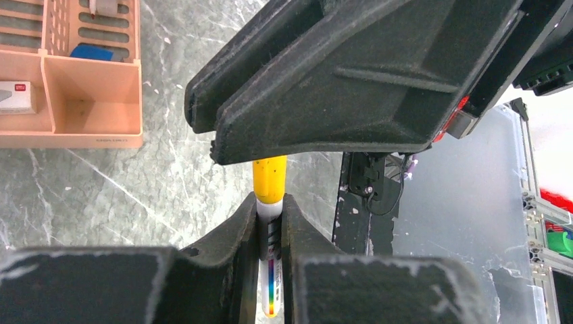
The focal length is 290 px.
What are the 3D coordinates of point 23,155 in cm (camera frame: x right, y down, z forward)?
(-28.7, -0.9, 31.6)

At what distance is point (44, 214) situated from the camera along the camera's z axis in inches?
12.18

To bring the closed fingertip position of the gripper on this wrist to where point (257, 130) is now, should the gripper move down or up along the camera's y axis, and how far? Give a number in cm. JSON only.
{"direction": "up", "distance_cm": 2.5}

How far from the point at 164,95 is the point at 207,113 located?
363mm

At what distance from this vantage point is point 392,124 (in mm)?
102

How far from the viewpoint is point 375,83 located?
0.275ft

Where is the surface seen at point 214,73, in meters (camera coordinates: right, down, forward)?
(-0.018, -0.023, 0.074)

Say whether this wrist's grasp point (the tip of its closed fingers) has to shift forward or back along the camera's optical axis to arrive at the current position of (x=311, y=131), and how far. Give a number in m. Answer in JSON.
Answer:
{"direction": "back", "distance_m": 0.069}

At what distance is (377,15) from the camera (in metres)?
0.07

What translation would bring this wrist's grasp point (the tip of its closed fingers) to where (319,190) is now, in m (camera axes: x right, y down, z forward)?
(0.059, 0.024, 0.310)

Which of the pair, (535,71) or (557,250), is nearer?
(535,71)

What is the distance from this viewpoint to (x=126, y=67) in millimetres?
304

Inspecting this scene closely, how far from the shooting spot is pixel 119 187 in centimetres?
34.6

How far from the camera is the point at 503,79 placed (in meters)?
0.10

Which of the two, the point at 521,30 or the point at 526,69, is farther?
the point at 526,69

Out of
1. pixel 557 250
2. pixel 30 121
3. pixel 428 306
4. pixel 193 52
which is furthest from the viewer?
pixel 557 250

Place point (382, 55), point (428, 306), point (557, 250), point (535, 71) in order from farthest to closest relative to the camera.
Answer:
point (557, 250), point (535, 71), point (382, 55), point (428, 306)

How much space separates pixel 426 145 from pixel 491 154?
725 mm

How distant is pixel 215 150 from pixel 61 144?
1.144 ft

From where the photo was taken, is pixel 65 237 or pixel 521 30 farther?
pixel 65 237

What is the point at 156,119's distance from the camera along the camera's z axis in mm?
386

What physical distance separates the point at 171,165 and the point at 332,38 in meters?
0.35

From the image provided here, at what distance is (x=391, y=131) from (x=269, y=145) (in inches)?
1.98

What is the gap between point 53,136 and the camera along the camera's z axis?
30.0 cm

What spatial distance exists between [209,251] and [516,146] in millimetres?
908

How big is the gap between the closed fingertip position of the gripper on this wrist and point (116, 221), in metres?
0.27

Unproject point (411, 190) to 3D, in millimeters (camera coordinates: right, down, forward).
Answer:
(234, 50, 539)
